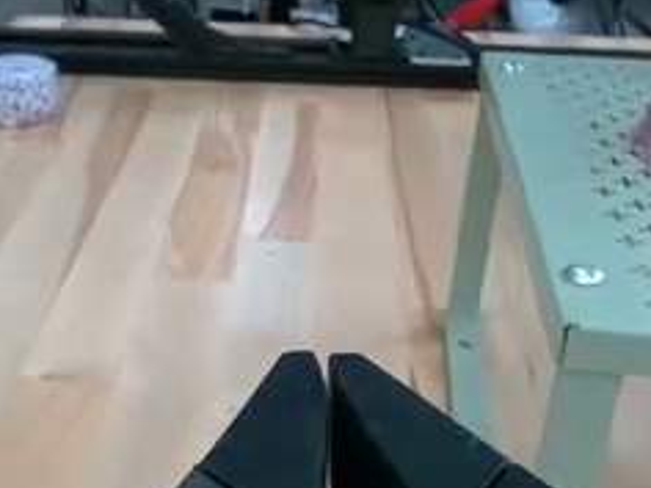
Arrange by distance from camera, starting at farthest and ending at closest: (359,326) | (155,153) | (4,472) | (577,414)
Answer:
(155,153) > (359,326) > (4,472) > (577,414)

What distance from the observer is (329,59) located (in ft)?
2.509

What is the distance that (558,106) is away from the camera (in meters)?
0.327

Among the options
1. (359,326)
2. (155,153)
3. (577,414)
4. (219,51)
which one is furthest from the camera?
(219,51)

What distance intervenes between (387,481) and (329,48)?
73.5cm

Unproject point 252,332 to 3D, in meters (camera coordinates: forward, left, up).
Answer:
(0.429, 0.036, -0.042)

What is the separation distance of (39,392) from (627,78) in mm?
272

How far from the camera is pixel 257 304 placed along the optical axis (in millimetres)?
452

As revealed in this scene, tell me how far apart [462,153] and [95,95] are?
0.962 ft

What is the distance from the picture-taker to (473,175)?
1.326ft

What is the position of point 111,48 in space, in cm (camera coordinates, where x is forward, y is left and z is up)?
(76.8, 18.6, 16.9)

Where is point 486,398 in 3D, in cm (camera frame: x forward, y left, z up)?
(39.7, -6.9, -6.7)

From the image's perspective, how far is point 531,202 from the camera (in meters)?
0.254

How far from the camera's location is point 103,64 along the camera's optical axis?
0.754 meters

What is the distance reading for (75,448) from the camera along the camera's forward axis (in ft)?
1.145

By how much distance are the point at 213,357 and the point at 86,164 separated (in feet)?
0.781

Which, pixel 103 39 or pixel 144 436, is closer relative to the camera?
pixel 144 436

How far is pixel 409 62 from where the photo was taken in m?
0.760

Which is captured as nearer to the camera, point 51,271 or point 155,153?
point 51,271

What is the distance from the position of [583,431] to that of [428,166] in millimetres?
419

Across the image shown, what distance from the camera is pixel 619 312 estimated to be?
0.205 meters

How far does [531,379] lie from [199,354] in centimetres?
15.0

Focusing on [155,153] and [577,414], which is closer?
[577,414]
